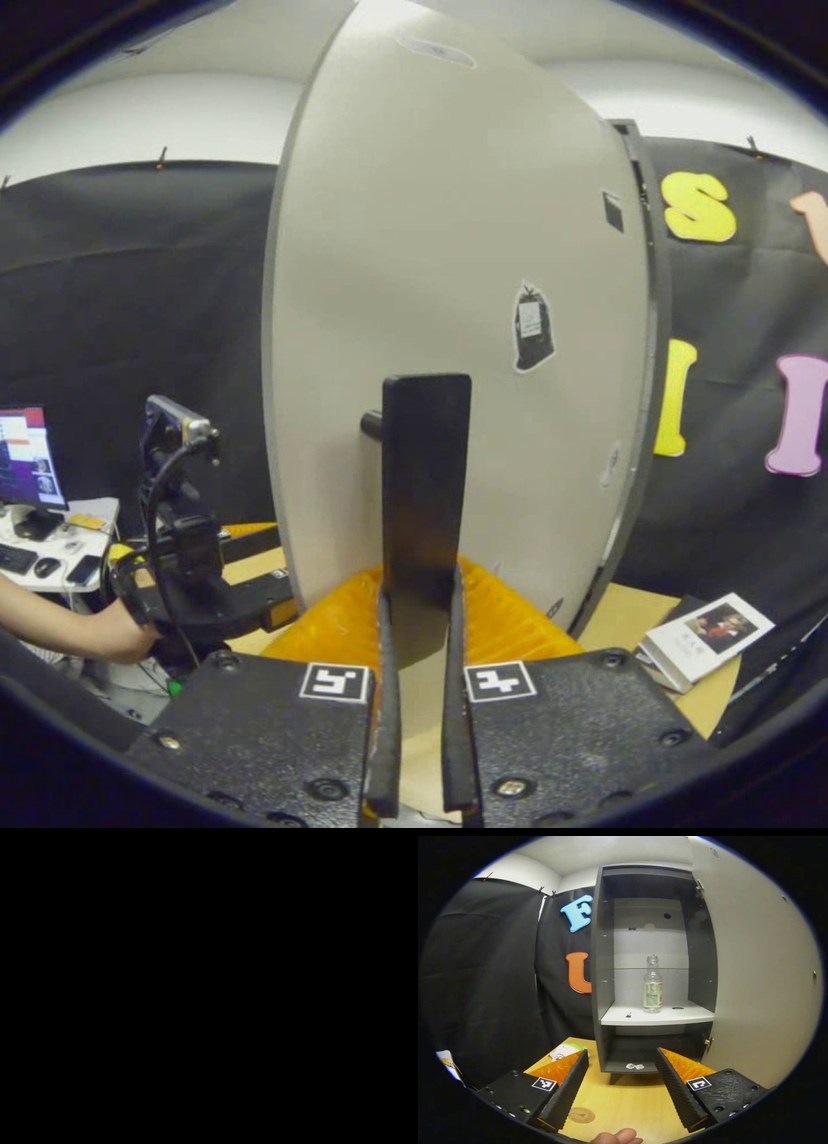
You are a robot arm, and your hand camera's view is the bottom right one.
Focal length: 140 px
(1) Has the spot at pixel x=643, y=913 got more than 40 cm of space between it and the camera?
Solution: Yes
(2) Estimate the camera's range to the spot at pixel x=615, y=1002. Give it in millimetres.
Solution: Its depth is about 602 mm.
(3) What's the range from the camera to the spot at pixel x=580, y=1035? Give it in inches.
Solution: Depth: 34.1 in.
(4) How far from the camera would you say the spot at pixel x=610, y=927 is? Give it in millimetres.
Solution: 512 mm, roughly.
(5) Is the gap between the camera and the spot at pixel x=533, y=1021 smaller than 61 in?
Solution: Yes
